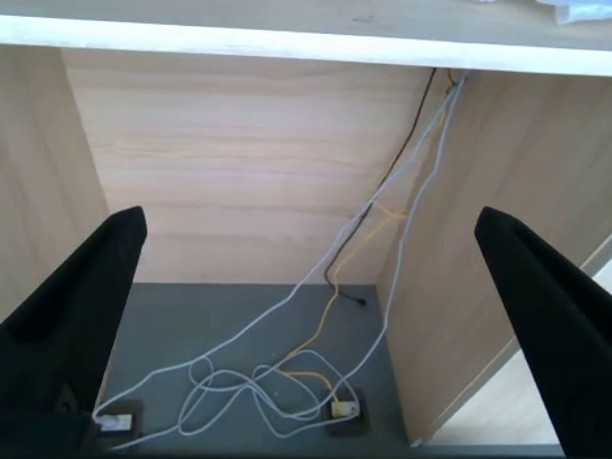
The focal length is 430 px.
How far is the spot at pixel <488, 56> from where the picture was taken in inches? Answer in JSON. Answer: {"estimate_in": 11.1}
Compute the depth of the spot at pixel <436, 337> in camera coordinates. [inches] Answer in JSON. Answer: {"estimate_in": 36.0}
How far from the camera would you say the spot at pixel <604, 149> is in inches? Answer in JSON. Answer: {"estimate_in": 20.7}
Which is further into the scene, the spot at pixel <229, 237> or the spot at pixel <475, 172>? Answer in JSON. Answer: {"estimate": "spot at pixel <229, 237>"}
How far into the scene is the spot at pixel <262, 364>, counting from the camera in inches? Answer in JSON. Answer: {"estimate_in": 43.8}
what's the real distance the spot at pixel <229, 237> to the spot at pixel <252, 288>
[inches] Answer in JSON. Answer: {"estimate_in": 7.9}
